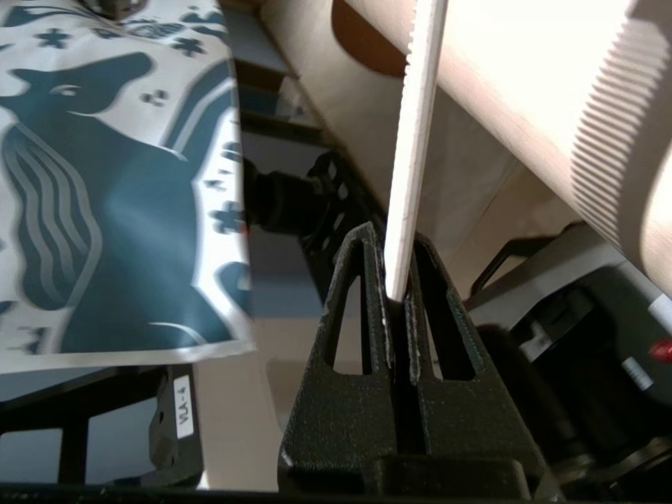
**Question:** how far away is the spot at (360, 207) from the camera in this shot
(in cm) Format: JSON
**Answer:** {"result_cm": 60.5}

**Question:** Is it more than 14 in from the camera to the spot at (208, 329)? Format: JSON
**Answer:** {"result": false}

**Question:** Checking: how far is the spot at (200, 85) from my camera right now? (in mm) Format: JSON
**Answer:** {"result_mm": 196}

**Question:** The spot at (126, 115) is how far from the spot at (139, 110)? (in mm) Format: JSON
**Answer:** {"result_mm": 6}

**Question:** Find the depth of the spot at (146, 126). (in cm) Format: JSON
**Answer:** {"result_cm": 18.7}

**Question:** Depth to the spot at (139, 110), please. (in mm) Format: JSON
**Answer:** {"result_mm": 189}

